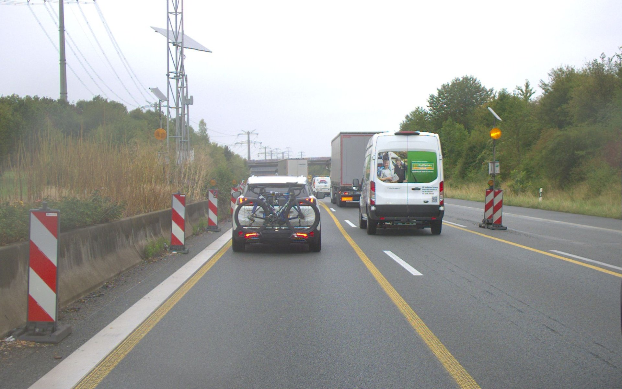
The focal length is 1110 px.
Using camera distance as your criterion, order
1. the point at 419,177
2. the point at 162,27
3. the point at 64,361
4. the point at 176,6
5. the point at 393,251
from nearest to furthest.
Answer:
the point at 64,361 → the point at 393,251 → the point at 419,177 → the point at 176,6 → the point at 162,27

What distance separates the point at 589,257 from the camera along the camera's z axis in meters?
21.2

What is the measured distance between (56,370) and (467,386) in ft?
11.2

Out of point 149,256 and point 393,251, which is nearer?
point 149,256

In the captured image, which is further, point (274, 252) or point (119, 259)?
point (274, 252)

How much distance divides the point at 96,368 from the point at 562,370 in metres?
3.73

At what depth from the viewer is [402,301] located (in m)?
13.6

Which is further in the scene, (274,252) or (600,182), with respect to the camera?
(600,182)

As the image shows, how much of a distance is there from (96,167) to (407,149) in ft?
38.7

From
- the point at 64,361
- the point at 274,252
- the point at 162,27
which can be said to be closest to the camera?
the point at 64,361

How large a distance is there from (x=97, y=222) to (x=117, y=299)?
6.63 ft

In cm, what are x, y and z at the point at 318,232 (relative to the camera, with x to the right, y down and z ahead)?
(19, 81, 2154)

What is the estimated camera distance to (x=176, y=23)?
37885mm

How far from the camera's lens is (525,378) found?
8.49 m

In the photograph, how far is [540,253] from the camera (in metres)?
22.4

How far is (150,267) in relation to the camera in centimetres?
1852

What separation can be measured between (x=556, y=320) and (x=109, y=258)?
22.7 feet

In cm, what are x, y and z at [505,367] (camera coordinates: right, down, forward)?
(161, 144, 908)

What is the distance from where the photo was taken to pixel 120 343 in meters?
10.1

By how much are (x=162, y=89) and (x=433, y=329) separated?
23020 mm

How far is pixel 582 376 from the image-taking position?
28.2ft

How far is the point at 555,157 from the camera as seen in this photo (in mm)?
67770

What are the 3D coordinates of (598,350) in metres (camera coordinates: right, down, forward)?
(2.60, 1.43, 9.97)
